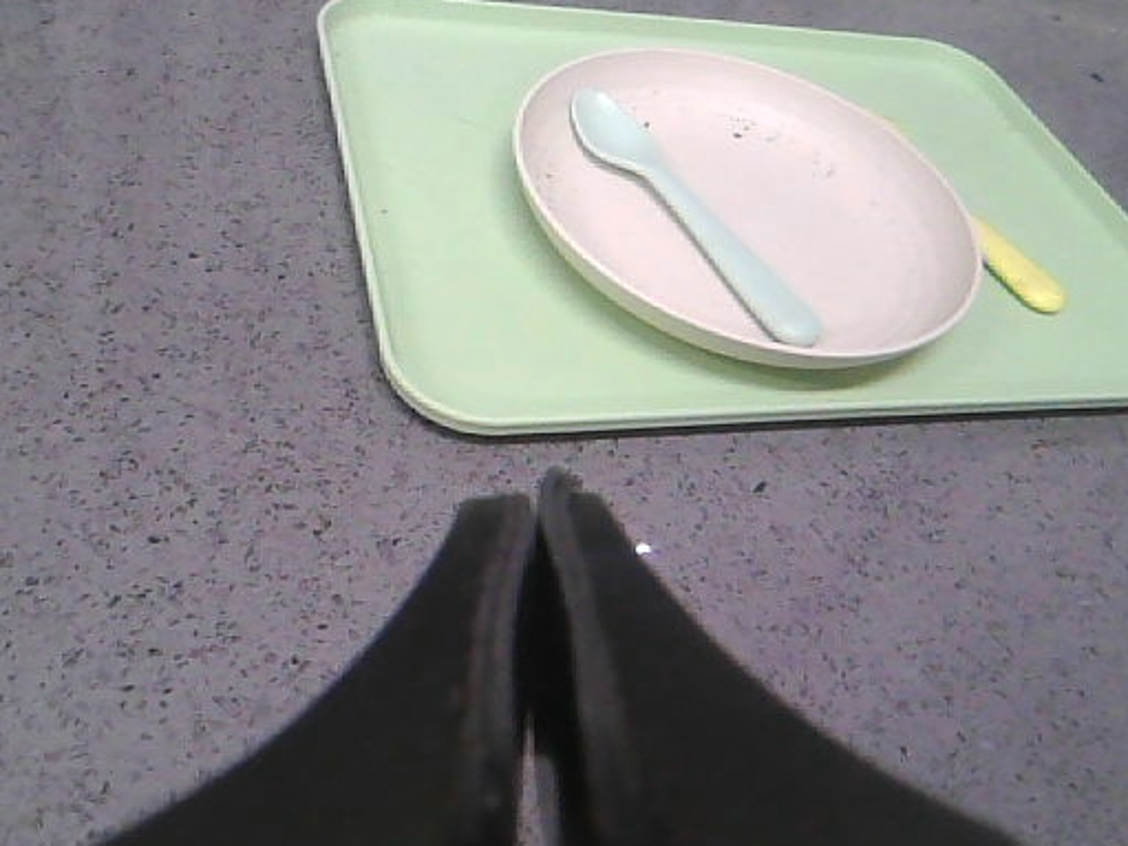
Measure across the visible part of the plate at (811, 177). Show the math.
Physical size ≈ 19.4 cm
Edges: (515, 128), (974, 292)
Size in pixels = sqrt((974 - 515)^2 + (292 - 128)^2) = 487 px
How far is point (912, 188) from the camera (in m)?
0.484
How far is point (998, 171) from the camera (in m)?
0.555
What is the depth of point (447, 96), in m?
0.492
